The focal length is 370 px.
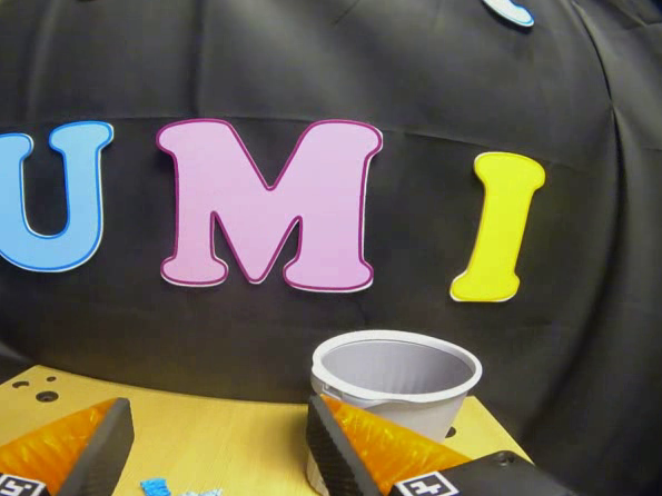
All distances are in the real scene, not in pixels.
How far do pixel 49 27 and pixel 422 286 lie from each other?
0.97 meters

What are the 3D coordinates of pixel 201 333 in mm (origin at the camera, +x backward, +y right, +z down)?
(-590, -225, 176)

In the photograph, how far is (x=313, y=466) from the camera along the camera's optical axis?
432 millimetres

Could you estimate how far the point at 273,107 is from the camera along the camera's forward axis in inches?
20.49

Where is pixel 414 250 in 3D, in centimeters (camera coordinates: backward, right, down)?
(-57.5, 13.9, 0.5)

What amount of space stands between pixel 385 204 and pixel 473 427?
49.1 cm

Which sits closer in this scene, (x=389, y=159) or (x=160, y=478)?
(x=160, y=478)

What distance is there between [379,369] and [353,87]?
1.596 feet

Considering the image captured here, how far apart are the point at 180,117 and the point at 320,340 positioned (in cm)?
49.8

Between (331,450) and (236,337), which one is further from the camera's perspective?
(236,337)

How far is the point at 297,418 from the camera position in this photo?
2.015 feet

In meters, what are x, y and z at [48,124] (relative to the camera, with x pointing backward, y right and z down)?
(-0.489, -0.525, -0.289)

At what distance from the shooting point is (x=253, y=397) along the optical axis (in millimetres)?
634

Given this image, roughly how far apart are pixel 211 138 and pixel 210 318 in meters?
0.35

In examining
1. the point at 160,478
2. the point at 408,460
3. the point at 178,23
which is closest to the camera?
the point at 408,460

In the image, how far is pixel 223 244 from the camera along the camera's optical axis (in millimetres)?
554

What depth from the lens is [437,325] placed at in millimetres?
608

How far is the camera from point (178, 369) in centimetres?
60.7

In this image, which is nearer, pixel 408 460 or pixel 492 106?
pixel 408 460

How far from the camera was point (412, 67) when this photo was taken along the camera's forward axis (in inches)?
20.69

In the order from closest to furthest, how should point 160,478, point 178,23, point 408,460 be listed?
1. point 408,460
2. point 160,478
3. point 178,23

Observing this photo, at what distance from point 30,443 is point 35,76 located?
0.80m

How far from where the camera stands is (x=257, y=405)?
2.127 feet
